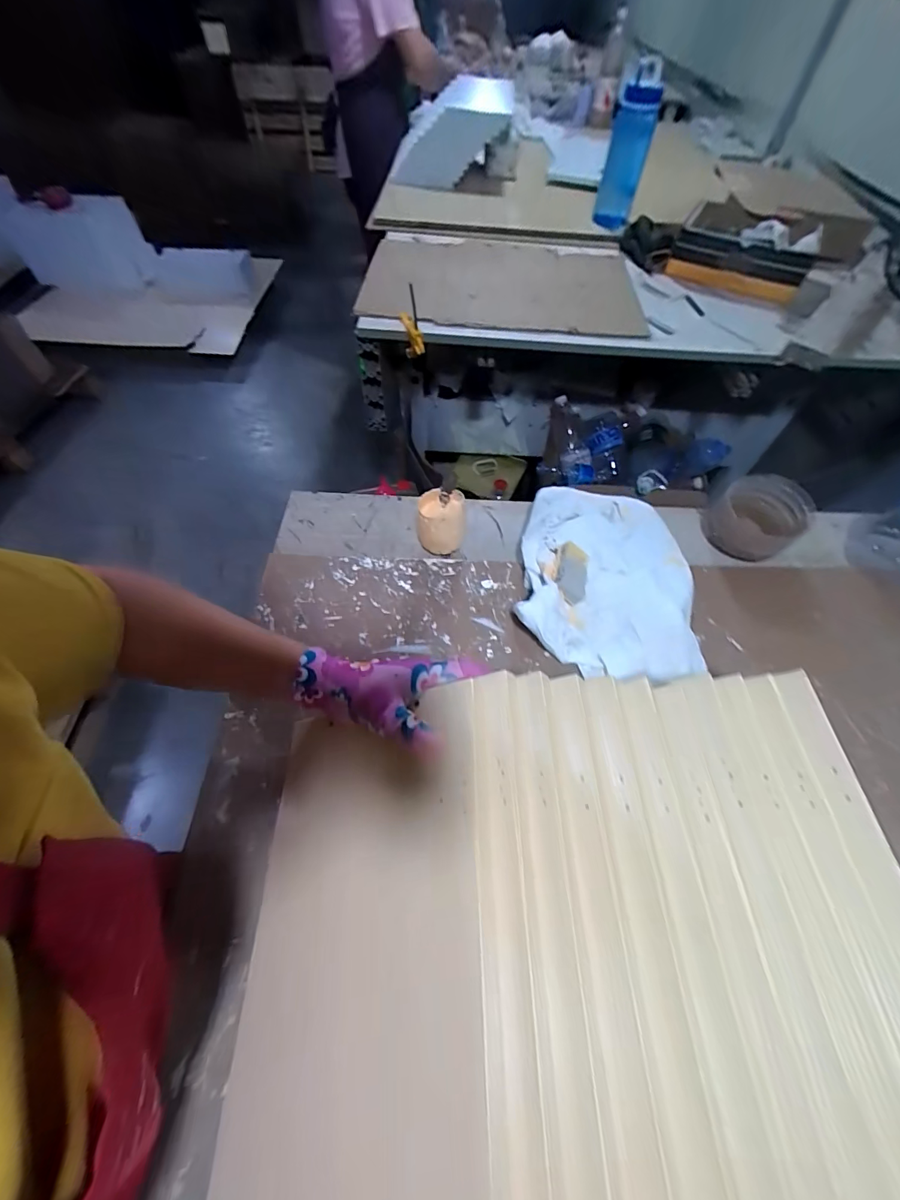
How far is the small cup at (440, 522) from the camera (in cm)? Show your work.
Edges: (440, 488), (440, 556)
Physical size: about 8.3 cm
Apparent size = 556 - 488 = 68 px
Focal length: about 420 px
Depth = focal length * physical size / apparent size = 420 * 8.3 / 68 = 51.3 cm
